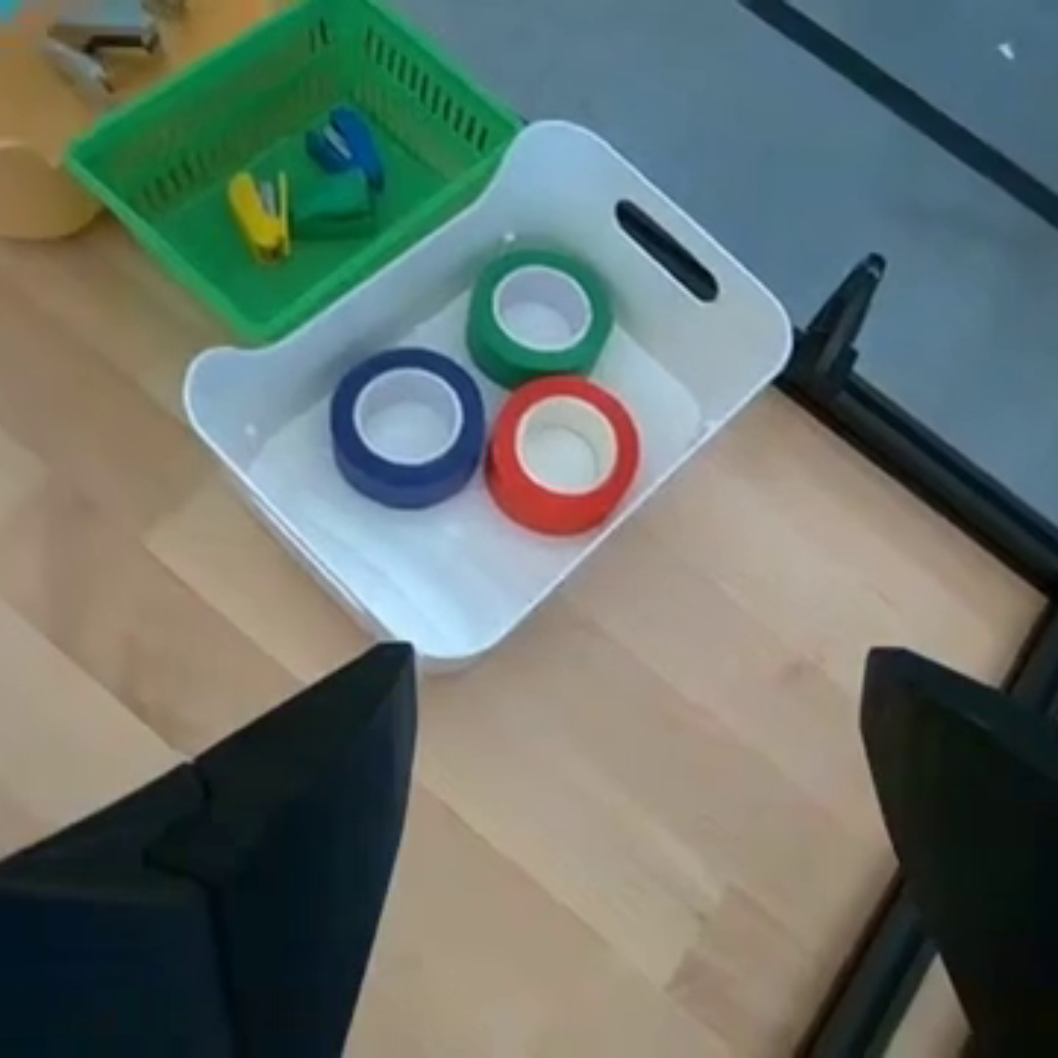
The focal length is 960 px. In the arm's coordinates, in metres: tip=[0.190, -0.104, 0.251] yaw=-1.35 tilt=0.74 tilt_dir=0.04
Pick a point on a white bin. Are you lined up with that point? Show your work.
White bin: pixel (436, 571)
Going straight down, the gripper lands at: (474, 827)
Error right in the picture ≈ -0.019 m
Error up in the picture ≈ 0.098 m
Picture right, in the arm's axes = (cos(yaw), sin(yaw)) = (cos(-1.35), sin(-1.35)) = (0.219, -0.976)
Picture up, in the arm's axes = (-sin(yaw), cos(yaw)) = (0.976, 0.219)
Move = error right · picture right + error up · picture up = -0.019 · (0.219, -0.976) + 0.098 · (0.976, 0.219) = (0.091, 0.040) m
Target = tip + move = (0.190, -0.104) + (0.091, 0.040) = (0.281, -0.064) m
Distance to move = √(0.091² + 0.040²) = 0.099 m
Lined up (within 0.02 m)? 0.099 ≥ 0.02, so no
